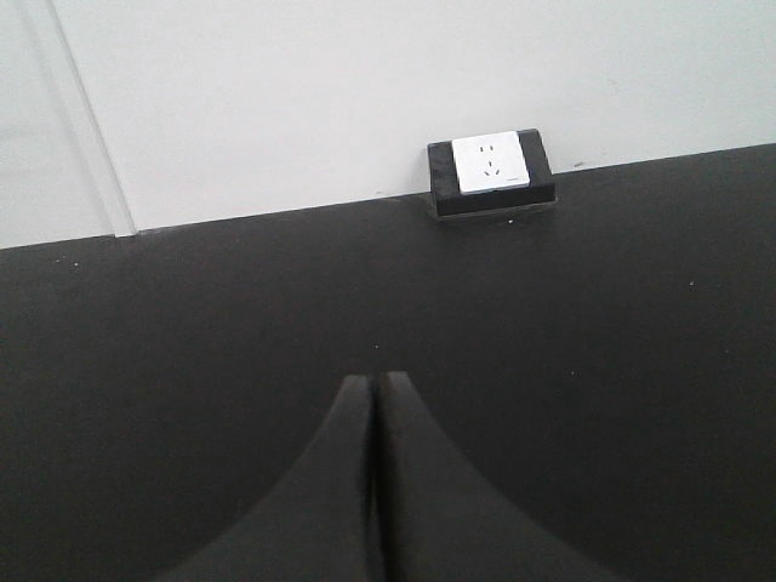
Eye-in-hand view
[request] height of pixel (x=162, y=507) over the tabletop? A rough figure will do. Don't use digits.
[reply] Zero millimetres.
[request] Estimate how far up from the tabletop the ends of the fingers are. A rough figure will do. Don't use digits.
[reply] Two hundred thirty-eight millimetres.
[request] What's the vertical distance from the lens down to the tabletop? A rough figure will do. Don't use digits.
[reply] Three hundred twenty-two millimetres.
